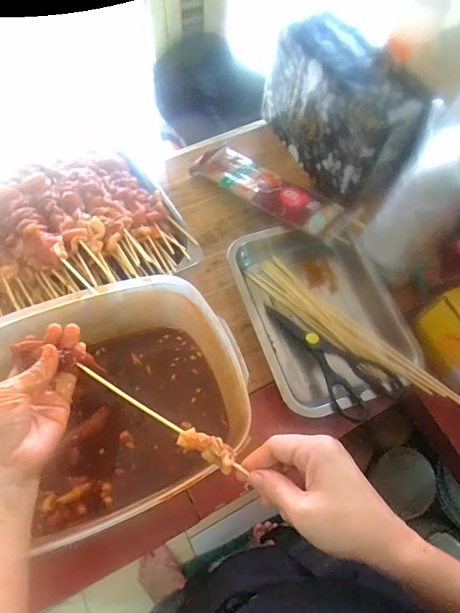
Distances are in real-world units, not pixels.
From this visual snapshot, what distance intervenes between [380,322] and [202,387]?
257 mm

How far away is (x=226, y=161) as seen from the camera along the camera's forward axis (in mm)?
672

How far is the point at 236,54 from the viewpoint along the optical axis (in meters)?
0.972

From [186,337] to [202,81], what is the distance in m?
0.800

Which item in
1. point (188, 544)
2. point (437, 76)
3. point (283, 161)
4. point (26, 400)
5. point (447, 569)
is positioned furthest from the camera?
point (188, 544)

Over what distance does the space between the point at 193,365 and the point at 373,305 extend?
0.855 feet

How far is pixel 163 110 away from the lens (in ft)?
3.864

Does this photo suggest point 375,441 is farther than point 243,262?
Yes

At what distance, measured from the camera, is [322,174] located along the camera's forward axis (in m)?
0.656

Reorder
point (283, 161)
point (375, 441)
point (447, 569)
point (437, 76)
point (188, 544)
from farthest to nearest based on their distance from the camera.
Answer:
point (188, 544)
point (375, 441)
point (283, 161)
point (437, 76)
point (447, 569)

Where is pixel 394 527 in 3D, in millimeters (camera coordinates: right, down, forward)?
(114, 153, 292)

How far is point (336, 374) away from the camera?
510 mm

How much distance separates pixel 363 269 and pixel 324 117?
0.221 metres

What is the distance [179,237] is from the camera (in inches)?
23.03

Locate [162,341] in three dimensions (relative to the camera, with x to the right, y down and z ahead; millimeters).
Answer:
(-86, 45, 537)

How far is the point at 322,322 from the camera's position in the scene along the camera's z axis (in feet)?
1.855

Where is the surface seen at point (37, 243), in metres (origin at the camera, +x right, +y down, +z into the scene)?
(-0.211, -0.069, 0.463)

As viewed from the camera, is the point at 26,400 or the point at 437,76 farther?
the point at 437,76

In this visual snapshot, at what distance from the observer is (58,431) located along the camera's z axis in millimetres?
365

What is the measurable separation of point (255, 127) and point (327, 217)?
258 millimetres

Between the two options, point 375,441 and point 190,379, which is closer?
point 190,379

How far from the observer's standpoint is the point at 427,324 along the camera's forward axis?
0.541 metres

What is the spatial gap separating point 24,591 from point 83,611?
0.985 meters
